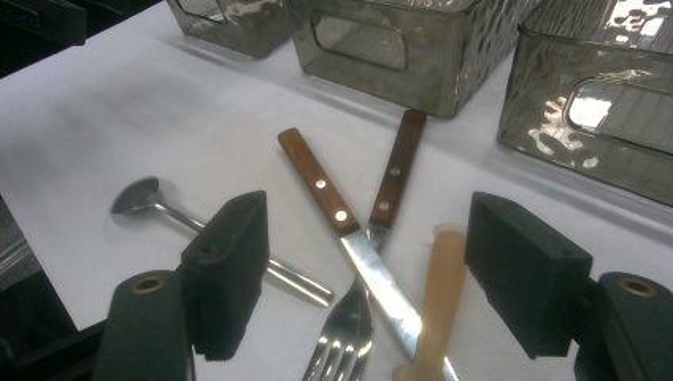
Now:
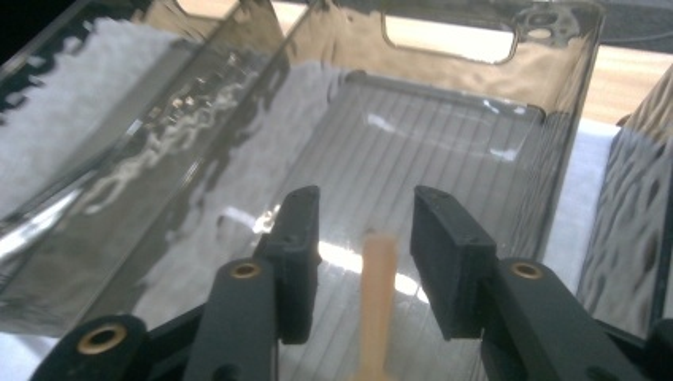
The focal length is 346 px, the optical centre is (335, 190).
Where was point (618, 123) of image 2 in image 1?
out of view
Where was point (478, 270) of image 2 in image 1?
on the gripper
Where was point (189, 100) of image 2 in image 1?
out of view
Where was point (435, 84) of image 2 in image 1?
out of view
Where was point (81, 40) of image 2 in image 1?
out of view
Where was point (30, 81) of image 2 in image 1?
out of view
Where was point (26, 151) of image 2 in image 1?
out of view
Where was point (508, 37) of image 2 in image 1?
out of view
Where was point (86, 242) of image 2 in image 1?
out of view
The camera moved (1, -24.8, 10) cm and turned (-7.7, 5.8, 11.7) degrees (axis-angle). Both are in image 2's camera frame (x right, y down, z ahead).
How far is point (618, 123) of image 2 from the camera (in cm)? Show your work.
Same point in image 1: out of view, so can't triangulate
Depth: about 22.4 cm
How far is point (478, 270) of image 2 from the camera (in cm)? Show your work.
Same point in image 1: it moves with the camera, so can't triangulate
Depth: about 7.3 cm
